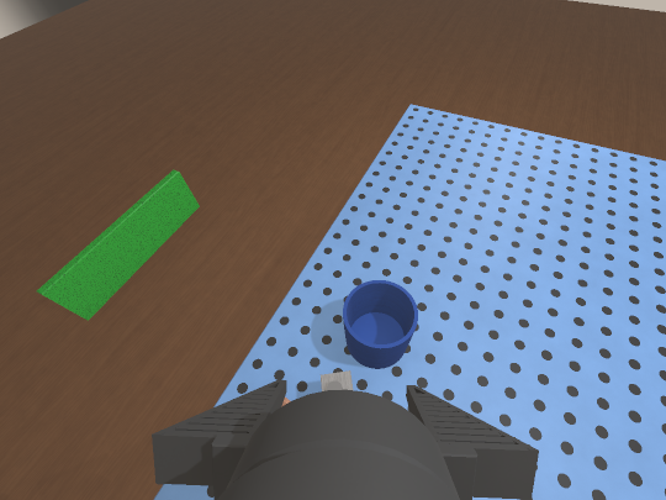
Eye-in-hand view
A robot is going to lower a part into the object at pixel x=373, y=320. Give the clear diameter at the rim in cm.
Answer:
8.1
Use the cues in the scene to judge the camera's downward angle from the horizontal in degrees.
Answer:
53
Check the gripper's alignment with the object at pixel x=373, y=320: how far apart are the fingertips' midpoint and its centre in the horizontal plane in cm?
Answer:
13.0
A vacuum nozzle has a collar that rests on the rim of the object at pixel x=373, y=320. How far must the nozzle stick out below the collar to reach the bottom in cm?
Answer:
8.3
